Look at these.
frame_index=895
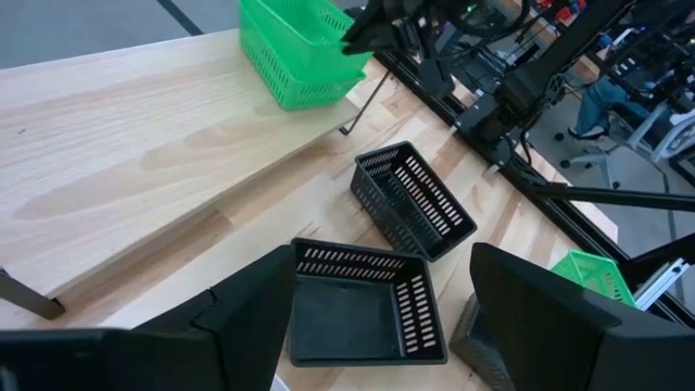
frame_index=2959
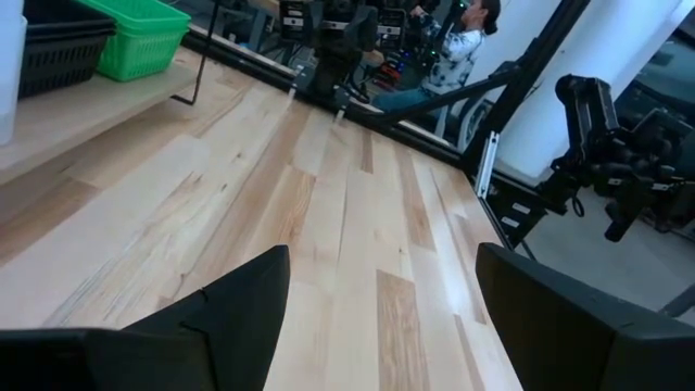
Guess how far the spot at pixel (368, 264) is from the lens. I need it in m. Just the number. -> 0.380
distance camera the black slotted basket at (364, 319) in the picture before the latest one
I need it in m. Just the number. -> 0.377
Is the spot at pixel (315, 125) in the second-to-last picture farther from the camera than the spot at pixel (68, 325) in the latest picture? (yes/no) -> Yes
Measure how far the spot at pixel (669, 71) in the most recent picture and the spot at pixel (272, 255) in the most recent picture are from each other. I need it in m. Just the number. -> 3.155
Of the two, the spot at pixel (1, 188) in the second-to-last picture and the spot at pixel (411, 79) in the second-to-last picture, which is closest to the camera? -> spot at pixel (1, 188) in the second-to-last picture
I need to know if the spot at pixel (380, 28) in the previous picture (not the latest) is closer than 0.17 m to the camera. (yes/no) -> No
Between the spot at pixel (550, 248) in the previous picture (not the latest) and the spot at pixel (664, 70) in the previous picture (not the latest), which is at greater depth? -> spot at pixel (664, 70) in the previous picture (not the latest)
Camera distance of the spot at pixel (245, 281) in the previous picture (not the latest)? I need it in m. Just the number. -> 0.079
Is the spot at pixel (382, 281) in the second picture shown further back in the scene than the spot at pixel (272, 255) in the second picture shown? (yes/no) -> Yes
